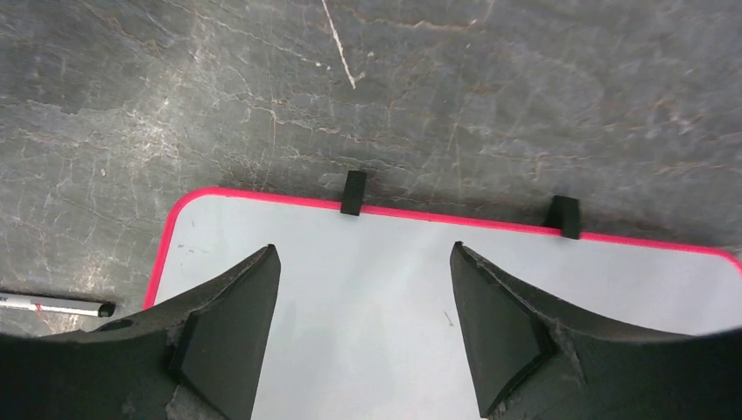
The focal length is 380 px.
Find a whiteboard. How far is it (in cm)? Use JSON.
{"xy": [364, 360], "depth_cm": 23.8}
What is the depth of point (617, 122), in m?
0.270
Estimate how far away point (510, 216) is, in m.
0.293
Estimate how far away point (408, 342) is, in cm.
24.1
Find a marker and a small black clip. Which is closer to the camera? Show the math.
Marker: at (19, 301), depth ≈ 29.3 cm
Small black clip: at (351, 201), depth ≈ 25.0 cm
Compare the depths: 25.0 < 29.3
Answer: small black clip
